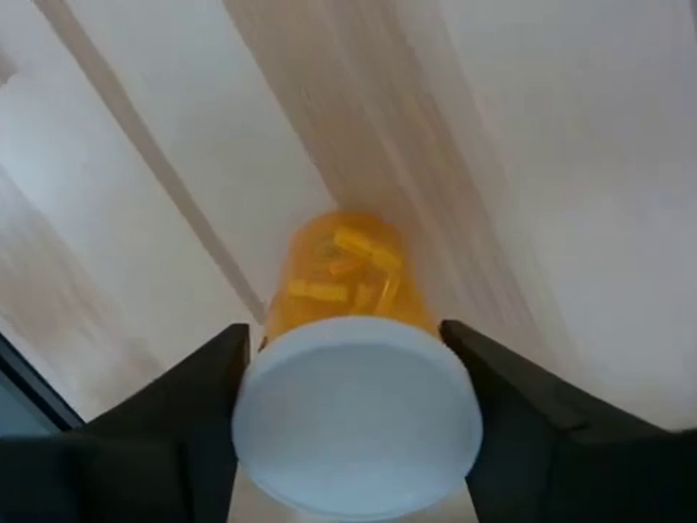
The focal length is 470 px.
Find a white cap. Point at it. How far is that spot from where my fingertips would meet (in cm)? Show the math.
Where the fingertips would meet: pixel (339, 343), depth ≈ 10.9 cm
White cap: pixel (356, 419), depth ≈ 8.1 cm
Ahead = object depth - fingertip depth = 8.1 - 10.9 = -2.8 cm
Right of the fingertips ≈ 0.0 cm
Down from the fingertips ≈ 0.8 cm
Distance = √(ahead² + right² + down²) = √((-2.8)² + 0.0² + 0.8²) = 2.9 cm
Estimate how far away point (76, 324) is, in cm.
17.7
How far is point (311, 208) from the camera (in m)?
0.139
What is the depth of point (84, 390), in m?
0.192
